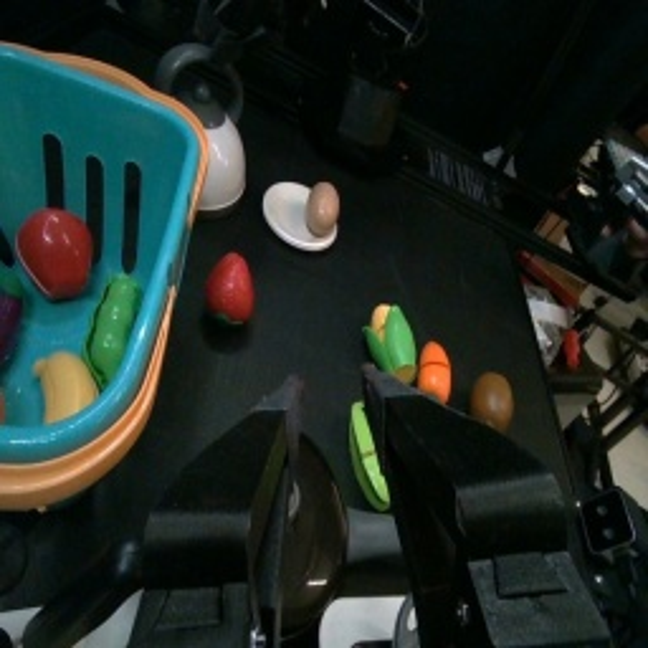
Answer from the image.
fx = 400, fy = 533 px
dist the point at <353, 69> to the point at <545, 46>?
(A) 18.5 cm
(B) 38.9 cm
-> (B) 38.9 cm
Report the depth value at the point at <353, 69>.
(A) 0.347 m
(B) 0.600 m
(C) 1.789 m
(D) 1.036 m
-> (B) 0.600 m
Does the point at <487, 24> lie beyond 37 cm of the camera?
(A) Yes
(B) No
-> (A) Yes
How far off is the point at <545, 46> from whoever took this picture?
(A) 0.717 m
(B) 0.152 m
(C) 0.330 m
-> (A) 0.717 m
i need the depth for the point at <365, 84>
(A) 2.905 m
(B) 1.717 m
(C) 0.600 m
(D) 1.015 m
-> (C) 0.600 m
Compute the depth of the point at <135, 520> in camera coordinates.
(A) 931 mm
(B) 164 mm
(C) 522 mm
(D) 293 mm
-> (D) 293 mm
